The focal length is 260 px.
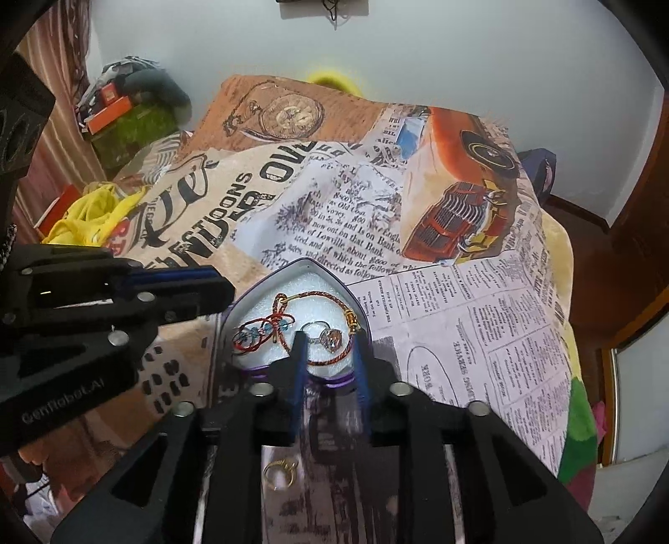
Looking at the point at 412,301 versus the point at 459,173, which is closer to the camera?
the point at 412,301

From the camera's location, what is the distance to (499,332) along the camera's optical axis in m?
0.17

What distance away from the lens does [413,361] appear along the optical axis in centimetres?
17.2

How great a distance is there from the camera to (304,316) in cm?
18.2

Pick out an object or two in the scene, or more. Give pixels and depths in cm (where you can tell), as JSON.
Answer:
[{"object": "silver gem ring", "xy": [328, 335]}, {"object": "purple-rimmed jewelry tin", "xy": [322, 311], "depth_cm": 18.4}, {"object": "gold ring", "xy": [280, 473]}]

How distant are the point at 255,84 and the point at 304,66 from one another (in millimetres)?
792

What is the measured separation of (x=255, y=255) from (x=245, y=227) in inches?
1.17

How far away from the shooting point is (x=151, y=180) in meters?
0.72

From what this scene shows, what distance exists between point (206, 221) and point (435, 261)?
247 millimetres

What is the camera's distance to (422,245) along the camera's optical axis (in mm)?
245

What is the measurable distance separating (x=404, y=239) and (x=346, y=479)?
21.2cm

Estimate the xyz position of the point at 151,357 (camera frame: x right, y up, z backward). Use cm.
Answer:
(-13.8, -6.4, -16.2)

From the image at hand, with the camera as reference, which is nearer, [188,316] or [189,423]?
[189,423]

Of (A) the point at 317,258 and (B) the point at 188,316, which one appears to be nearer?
(B) the point at 188,316

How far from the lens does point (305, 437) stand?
14.1 centimetres

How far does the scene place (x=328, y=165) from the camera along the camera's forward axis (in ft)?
0.88

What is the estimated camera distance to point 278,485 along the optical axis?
0.393ft

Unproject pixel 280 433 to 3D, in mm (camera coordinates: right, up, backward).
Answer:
(-14, -47, -67)
